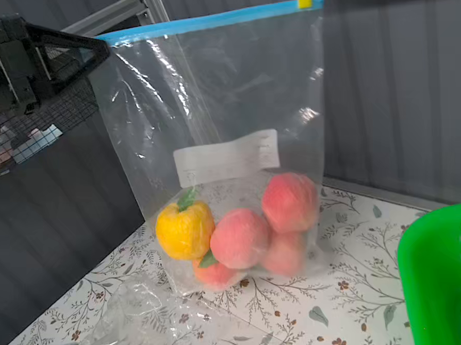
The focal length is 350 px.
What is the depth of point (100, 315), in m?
0.606
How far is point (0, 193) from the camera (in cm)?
63.6
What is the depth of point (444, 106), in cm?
44.3
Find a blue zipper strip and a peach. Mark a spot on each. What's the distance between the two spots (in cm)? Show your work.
Blue zipper strip: pixel (282, 7), depth ≈ 31.2 cm
Peach: pixel (290, 203), depth ≈ 39.7 cm
Offset in the image plane ≈ 16.7 cm
Depth offset = 39.7 - 31.2 = 8.5 cm
Total distance = sqrt(offset in the image plane^2 + depth offset^2) = sqrt(16.7^2 + 8.5^2) = 18.7 cm
